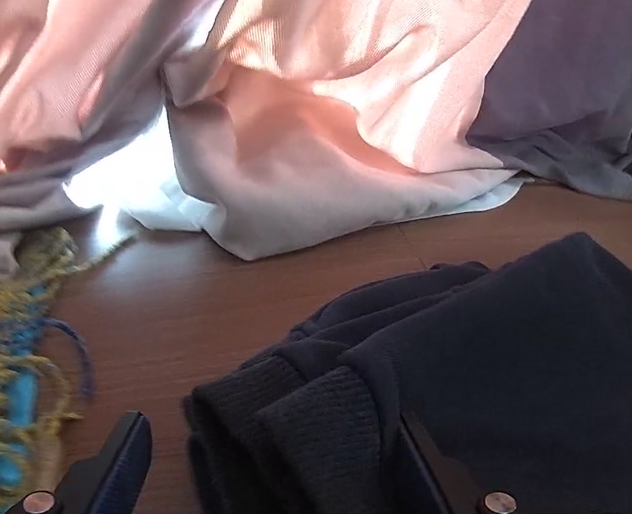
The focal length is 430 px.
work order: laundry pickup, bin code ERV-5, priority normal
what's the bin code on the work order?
the bin code is ERV-5.
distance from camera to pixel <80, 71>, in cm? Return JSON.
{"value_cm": 25.1}
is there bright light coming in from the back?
yes, there is
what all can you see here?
a folded dark garment, pink, white and grey hanging fabric, some yellowish fringe with blue bits, a brown wood-look surface and two gripper fingers.
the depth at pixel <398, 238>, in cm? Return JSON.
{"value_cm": 39.4}
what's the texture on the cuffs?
ribbed knit
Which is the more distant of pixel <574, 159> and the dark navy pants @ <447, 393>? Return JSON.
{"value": "pixel <574, 159>"}
